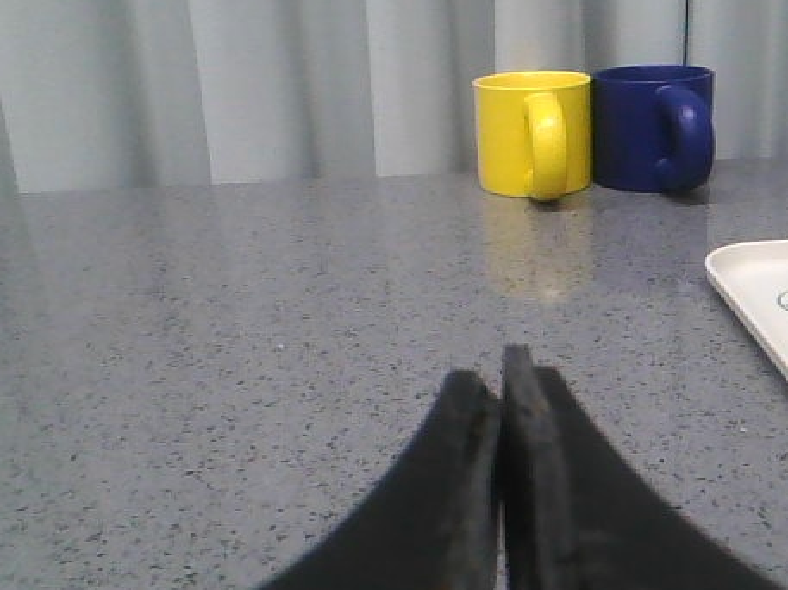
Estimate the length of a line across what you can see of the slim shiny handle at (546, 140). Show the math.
Actual size ≈ 7.3 cm
Opposite edges: (545, 93), (548, 198)
Apparent size = √((548 − 545)² + (198 − 93)²) = 105 px
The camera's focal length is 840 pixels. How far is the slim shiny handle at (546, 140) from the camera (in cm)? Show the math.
Distance = focal length × actual size ÷ apparent size = 840 × 7.3 ÷ 105 = 58.4 cm
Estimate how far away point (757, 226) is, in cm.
52.8
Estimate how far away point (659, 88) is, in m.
0.585
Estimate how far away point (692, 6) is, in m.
0.664
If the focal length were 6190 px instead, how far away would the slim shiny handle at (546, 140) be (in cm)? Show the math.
Distance = focal length × actual size ÷ apparent size = 6190 × 7.3 ÷ 105 = 430.4 cm
